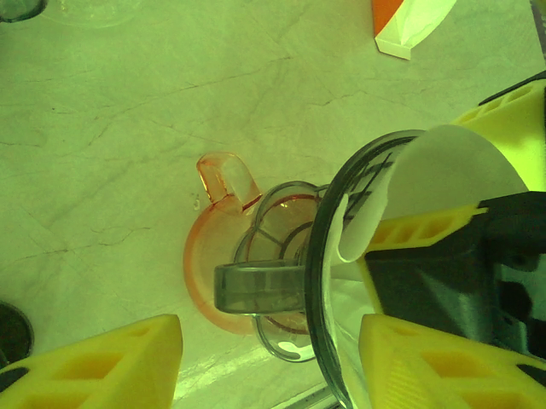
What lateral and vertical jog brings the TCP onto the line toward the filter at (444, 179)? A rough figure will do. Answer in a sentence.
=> Adjust 7 cm right and 3 cm up.
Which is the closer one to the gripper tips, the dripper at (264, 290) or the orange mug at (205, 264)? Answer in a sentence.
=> Closer one's the dripper.
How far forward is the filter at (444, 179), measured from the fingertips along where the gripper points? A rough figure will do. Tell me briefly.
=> 5 cm or so.
